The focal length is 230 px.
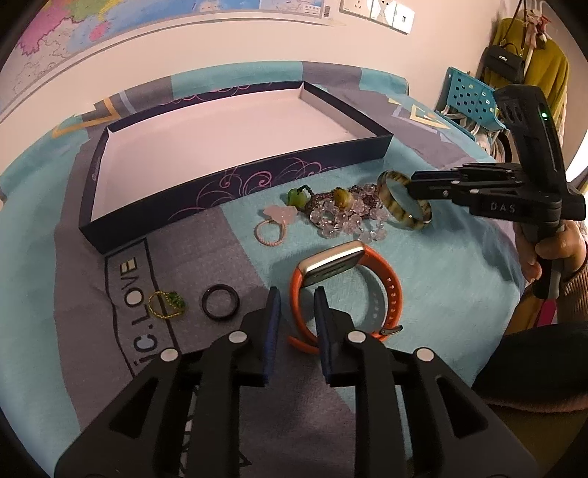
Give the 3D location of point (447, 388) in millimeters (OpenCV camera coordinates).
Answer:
(44, 44, 43)

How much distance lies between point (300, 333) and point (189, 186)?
11.4 cm

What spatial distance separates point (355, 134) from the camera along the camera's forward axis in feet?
0.840

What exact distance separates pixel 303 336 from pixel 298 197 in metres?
0.098

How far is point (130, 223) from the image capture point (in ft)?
0.410

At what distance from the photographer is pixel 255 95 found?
0.899 feet

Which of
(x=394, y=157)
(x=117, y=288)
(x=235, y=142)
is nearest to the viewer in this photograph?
(x=117, y=288)

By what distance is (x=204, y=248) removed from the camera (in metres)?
0.143

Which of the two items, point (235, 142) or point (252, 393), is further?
point (235, 142)

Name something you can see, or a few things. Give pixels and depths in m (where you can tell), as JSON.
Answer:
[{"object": "pink ring", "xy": [274, 228]}, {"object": "gold-and-green ring", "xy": [165, 305]}, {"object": "orange watch", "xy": [390, 291], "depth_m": 0.130}, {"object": "dark-blue box", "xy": [235, 177], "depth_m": 0.152}, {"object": "black ring", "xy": [221, 303]}]

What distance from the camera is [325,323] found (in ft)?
0.265

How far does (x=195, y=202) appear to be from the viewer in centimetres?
14.8

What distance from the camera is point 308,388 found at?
10.0 cm

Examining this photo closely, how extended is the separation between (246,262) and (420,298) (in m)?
0.122

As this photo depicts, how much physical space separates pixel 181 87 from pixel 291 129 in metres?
0.225

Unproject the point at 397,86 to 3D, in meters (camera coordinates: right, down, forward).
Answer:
(0.291, -0.433, 0.495)

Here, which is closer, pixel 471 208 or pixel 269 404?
pixel 269 404

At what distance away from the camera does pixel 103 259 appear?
122mm
